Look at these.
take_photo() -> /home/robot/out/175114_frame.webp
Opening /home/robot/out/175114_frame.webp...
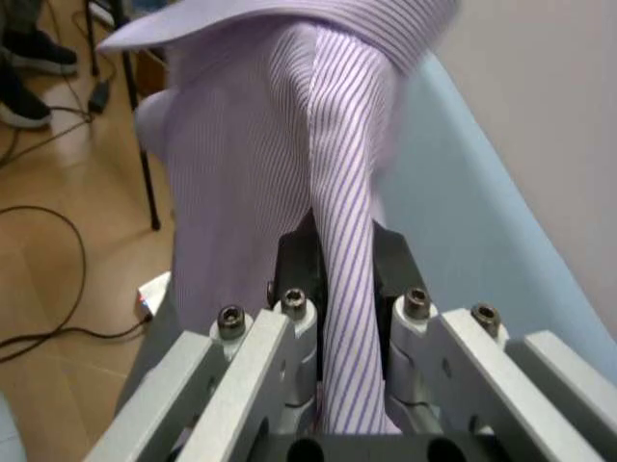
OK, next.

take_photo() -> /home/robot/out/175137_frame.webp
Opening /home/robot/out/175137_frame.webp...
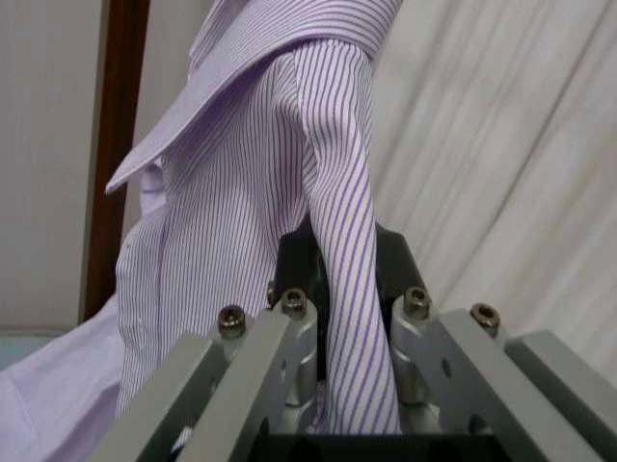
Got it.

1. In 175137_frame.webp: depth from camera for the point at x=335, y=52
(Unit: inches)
5 in
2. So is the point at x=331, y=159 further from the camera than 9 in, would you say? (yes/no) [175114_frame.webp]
no
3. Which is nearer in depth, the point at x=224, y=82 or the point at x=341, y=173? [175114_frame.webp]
the point at x=341, y=173
